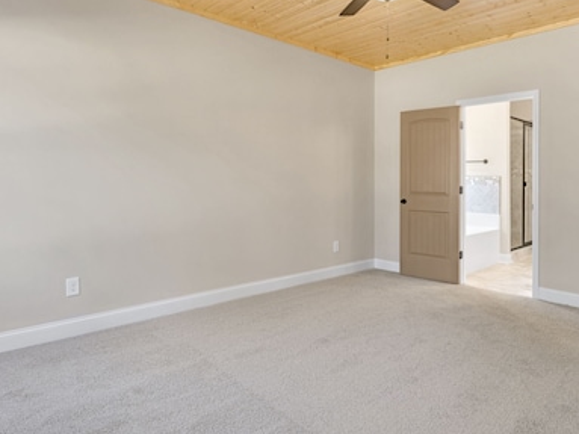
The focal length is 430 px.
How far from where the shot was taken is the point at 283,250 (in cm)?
467

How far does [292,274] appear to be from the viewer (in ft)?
15.6

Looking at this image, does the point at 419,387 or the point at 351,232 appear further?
the point at 351,232

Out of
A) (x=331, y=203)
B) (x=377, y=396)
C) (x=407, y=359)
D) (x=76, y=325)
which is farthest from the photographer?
(x=331, y=203)

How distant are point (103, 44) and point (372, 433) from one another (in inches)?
128

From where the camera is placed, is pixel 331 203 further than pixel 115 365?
Yes

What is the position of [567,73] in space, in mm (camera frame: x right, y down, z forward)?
(2619, -1349, 3687)

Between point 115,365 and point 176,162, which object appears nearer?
point 115,365

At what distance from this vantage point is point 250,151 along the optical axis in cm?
429

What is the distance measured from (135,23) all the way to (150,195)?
1420 millimetres

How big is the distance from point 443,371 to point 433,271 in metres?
2.42

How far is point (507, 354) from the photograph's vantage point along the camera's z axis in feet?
9.41

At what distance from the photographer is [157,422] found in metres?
2.26

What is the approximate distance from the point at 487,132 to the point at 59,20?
541 cm

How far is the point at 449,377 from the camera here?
2589mm

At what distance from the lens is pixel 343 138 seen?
515 cm

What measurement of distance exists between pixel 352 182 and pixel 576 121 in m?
2.50

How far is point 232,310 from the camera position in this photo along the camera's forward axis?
3.96m

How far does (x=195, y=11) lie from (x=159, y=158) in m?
1.37

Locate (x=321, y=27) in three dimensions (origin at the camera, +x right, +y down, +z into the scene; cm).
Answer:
(33, -188, 407)

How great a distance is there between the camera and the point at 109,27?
3.38m

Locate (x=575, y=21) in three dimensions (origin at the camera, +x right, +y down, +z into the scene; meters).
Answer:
(2.63, -1.79, 3.55)

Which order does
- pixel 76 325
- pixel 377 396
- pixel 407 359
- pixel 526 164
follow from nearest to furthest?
pixel 377 396
pixel 407 359
pixel 76 325
pixel 526 164
